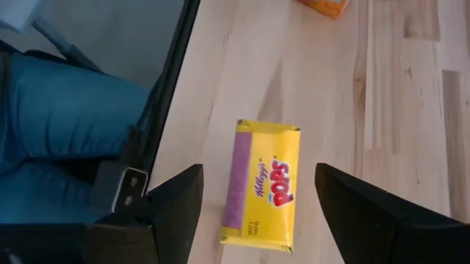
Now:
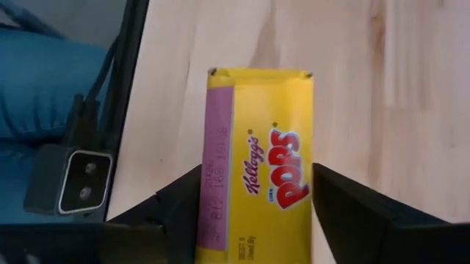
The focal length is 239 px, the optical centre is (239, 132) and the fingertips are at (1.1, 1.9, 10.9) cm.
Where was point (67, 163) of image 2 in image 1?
[121, 175]
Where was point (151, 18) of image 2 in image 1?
[186, 68]
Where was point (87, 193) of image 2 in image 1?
[129, 200]
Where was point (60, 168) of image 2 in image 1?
[116, 179]
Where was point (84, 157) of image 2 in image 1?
[131, 172]
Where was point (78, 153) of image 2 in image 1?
[128, 169]
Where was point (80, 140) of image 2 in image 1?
[129, 159]
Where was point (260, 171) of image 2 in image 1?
[264, 183]
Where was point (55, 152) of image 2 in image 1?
[114, 167]
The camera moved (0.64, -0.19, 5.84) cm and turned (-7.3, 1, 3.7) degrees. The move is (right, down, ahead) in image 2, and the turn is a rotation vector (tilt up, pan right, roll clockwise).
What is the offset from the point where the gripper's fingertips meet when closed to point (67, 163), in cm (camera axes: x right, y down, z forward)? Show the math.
Same point in image 1: (121, 175)
Lens distortion: small
Without the rotation = (121, 175) rotated by (7.3, -1, -3.7) degrees = (120, 152)
Shift in x = 120 - 67 = 53 px
Pixels from centre = 120 - 239 = -119 px
Depth = (focal length × move right - pixels from centre × move ahead) / shift = (239 × 0.64 - (-119) × 5.84) / 53 = (152.96 - (-694.96)) / 53 = 847.92 / 53 = 16.0 cm
Right of the camera ≈ -11.7 cm
Down from the camera ≈ 2.1 cm
From the fingertips = (right, down, depth) - fingertips = (-11.7, 2.1, 16.0) - (1.1, 1.9, 10.9) = (-12.8, 0.2, 5.1) cm
Would the fingertips close on that exact spot? no
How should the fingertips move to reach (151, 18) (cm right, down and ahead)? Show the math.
Same point in image 1: (186, 68)
Lens distortion: small
Without the rotation = (186, 68) rotated by (7.3, -1, -3.7) degrees = (174, 38)
Shift in x = 174 - 151 = 23 px
Pixels from centre = 174 - 239 = -65 px
Depth = (focal length × move right - pixels from centre × move ahead) / shift = (239 × 0.64 - (-65) × 5.84) / 23 = (152.96 - (-379.6)) / 23 = 532.56 / 23 = 23.2 cm
Right of the camera ≈ -8.7 cm
Down from the camera ≈ -11.1 cm
From the fingertips = (right, down, depth) - fingertips = (-8.7, -11.1, 23.2) - (1.1, 1.9, 10.9) = (-9.8, -13.0, 12.3) cm
Would the fingertips close on that exact spot? no
